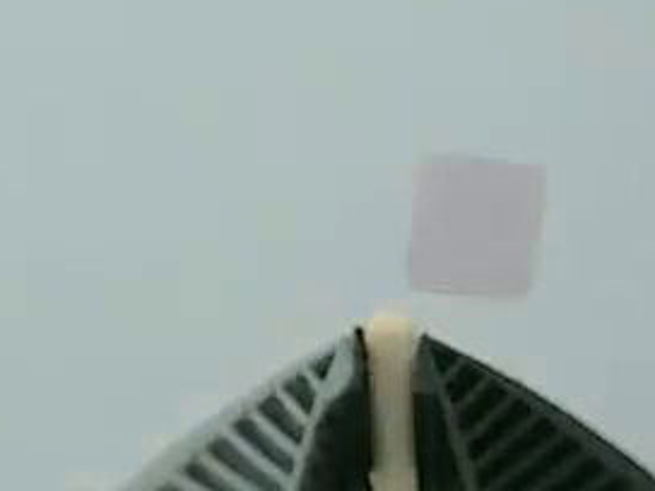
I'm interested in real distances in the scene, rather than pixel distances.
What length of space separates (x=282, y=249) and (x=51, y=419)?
0.090 metres

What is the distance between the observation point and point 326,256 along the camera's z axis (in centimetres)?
36.7

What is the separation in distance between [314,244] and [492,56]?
0.087 metres

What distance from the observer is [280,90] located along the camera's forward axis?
36.3 centimetres

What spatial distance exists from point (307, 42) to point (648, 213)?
132 mm

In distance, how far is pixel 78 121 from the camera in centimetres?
36.2

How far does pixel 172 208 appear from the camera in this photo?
36.5 centimetres

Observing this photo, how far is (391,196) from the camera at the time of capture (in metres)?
0.367

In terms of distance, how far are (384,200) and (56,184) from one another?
0.105 meters

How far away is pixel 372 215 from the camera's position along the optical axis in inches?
14.45

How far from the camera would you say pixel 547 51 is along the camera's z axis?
0.366 m

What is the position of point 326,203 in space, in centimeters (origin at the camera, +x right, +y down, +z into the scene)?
(0.0, -1.4, 36.6)

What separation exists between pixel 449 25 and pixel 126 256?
0.426ft

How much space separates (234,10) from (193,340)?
10.8 centimetres

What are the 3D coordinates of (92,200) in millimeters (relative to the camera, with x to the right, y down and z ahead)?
(-75, -15, 365)

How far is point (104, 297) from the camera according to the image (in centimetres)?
36.6

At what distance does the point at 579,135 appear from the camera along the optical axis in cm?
37.0

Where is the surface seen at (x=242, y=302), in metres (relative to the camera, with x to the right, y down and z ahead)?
(-0.027, 0.018, 0.367)
